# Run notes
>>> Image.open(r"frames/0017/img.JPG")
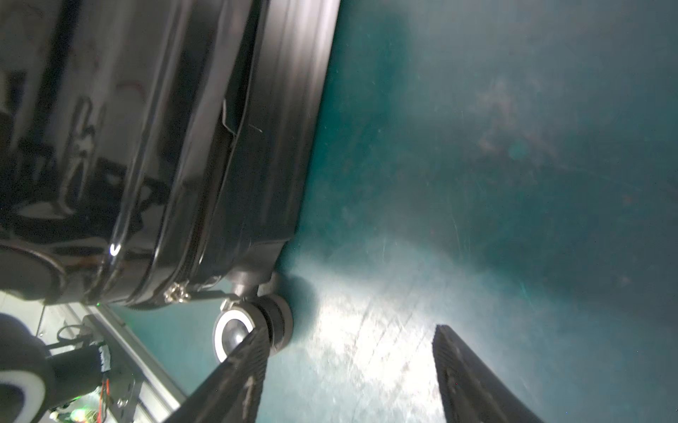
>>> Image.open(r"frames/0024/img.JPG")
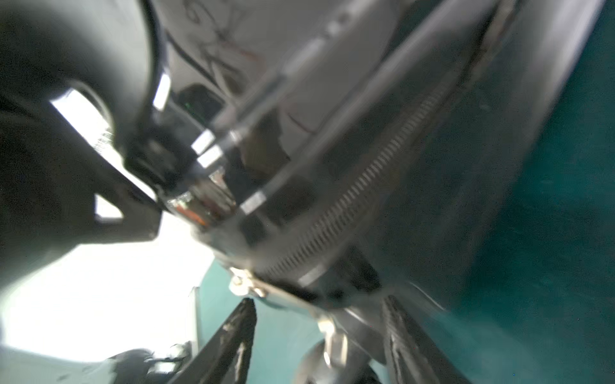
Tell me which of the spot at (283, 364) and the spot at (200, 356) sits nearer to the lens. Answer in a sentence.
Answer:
Of the spot at (283, 364) and the spot at (200, 356), nearest the camera position is the spot at (200, 356).
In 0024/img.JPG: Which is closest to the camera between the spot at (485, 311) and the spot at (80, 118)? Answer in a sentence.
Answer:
Weighing the spot at (485, 311) against the spot at (80, 118) for camera distance, the nearer is the spot at (80, 118).
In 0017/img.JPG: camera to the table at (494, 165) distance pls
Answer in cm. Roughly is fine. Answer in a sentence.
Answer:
The range from the camera to the table at (494, 165) is 18 cm.
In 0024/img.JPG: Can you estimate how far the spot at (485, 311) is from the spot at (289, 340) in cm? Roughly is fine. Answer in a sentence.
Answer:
The spot at (289, 340) and the spot at (485, 311) sit about 22 cm from each other.
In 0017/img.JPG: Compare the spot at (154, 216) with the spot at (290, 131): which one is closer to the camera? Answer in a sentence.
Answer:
Depth-wise, of the spot at (154, 216) and the spot at (290, 131), the nearer is the spot at (154, 216).
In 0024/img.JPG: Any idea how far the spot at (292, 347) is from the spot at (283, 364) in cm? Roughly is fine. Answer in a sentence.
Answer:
The Euclidean distance from the spot at (292, 347) to the spot at (283, 364) measures 2 cm.
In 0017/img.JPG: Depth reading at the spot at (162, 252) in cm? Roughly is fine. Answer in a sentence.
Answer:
The spot at (162, 252) has a depth from the camera of 14 cm.
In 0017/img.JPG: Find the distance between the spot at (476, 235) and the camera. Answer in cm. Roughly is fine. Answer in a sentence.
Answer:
Along the camera's viewing axis, the spot at (476, 235) is 18 cm out.
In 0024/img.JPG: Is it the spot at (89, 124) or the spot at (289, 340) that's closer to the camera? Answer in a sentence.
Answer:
Between the spot at (289, 340) and the spot at (89, 124), the nearer to the camera turns out to be the spot at (89, 124).
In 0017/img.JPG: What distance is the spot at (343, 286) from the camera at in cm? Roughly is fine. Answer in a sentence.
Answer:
In camera coordinates, the spot at (343, 286) has a depth of 22 cm.
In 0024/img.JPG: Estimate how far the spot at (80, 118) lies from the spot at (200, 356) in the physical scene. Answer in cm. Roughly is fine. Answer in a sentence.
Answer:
A straight line from the spot at (200, 356) to the spot at (80, 118) would be 12 cm long.
